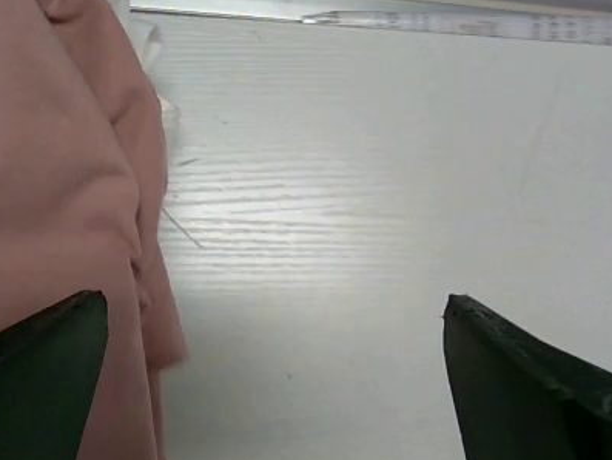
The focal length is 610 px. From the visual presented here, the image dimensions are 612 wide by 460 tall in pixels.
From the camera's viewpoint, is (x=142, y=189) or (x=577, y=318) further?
(x=577, y=318)

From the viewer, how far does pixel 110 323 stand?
18.2 cm

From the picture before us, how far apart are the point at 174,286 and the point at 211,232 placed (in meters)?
0.035

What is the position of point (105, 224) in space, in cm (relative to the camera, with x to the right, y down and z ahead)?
(-6.1, -0.2, 18.2)

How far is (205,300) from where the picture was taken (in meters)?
0.328

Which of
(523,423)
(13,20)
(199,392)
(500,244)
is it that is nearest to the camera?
(523,423)

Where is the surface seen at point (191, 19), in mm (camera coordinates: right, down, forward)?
(-64, -117, 337)

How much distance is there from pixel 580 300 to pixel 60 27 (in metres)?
0.335

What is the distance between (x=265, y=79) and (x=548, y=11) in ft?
0.663

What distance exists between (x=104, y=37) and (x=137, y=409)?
0.118m

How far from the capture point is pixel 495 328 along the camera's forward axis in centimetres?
11.8

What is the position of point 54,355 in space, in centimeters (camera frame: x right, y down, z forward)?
(-5.0, 2.5, 11.8)

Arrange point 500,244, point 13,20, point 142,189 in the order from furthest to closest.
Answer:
point 500,244, point 142,189, point 13,20

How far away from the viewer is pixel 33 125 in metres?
0.172

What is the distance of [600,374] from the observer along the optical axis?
92 millimetres

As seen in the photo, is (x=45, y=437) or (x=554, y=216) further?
(x=554, y=216)

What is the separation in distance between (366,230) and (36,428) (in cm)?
26.0

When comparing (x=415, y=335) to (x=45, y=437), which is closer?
(x=45, y=437)

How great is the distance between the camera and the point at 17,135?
17.0cm

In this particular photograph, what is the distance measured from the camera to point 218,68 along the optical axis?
0.338 meters

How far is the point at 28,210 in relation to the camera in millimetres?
172

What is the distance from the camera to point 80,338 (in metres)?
0.133

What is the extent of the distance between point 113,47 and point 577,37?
32.5 centimetres
